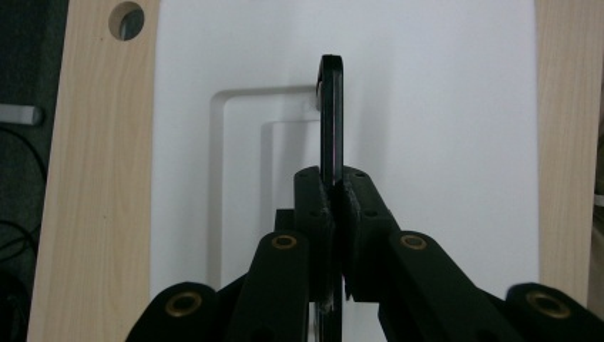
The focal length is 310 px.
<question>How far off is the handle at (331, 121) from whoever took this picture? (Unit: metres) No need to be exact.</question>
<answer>The depth is 0.11 m.</answer>
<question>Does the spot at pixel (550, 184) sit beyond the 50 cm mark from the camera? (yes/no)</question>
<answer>no</answer>
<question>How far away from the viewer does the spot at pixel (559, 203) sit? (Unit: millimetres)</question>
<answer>293 mm or so.</answer>
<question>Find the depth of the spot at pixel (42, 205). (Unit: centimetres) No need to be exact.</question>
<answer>Around 116 cm.</answer>
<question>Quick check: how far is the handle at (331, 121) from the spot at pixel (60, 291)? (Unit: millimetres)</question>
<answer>Somewhere around 437 mm.</answer>
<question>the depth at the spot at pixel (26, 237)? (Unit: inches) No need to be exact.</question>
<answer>About 46 in from the camera.</answer>
